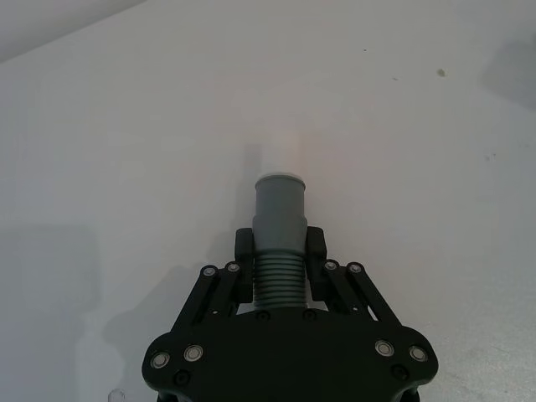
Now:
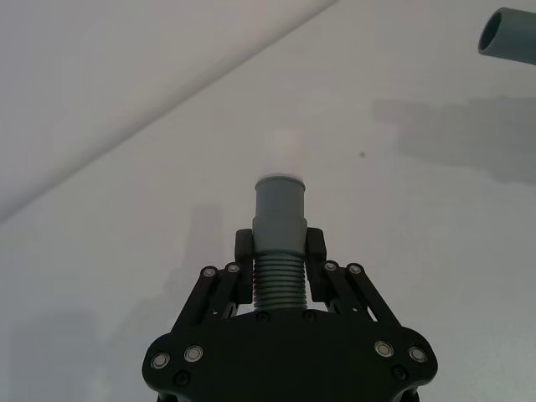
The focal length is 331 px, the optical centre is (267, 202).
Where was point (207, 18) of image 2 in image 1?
out of view
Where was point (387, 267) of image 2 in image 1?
[456, 215]
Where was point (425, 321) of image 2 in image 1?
[499, 289]
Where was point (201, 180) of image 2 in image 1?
[224, 72]
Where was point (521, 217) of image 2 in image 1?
out of view
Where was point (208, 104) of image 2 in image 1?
out of view
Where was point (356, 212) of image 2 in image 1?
[423, 141]
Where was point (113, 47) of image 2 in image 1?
out of view
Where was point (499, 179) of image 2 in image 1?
out of view
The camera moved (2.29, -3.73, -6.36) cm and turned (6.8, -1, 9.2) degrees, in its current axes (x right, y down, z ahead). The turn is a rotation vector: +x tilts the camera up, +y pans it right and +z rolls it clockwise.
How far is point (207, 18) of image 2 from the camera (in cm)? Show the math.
In image 1: out of view, so can't triangulate
Estimated depth ≈ 35.3 cm
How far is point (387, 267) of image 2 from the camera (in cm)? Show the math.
In image 1: (456, 215)
Lens distortion: small
Corrected for the turn = (456, 215) rotated by (-6.8, 1, -9.2) degrees = (468, 223)
Parallax in x = 468 - 387 = 81 px
Pixels from centre = 468 - 267 = 201 px
Depth = (focal length × move right - pixels from centre × move ahead) / parallax = (331 × 2.29 - 201 × (-6.36)) / 81 = (757.99 - (-1278.36)) / 81 = 2036.35 / 81 = 25.1 cm
